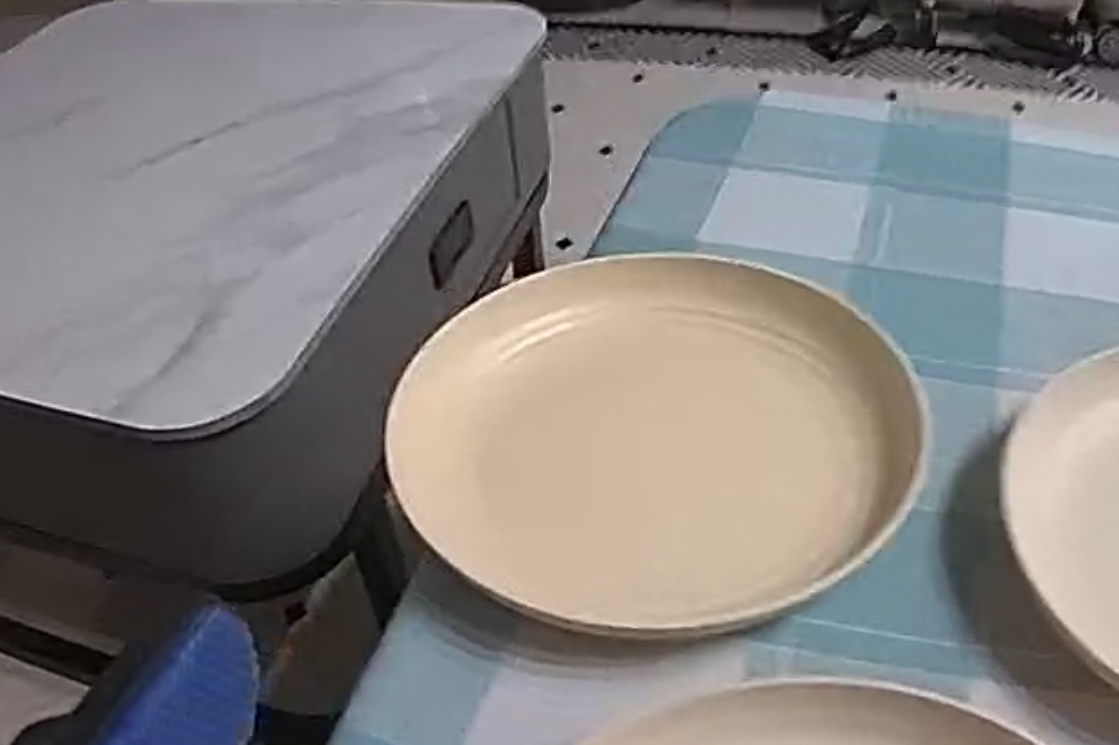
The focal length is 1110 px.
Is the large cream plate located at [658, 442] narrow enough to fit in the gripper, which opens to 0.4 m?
Yes
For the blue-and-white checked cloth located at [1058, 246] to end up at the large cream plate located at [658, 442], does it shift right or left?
Left
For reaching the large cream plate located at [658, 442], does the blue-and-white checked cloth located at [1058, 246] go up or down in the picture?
Down
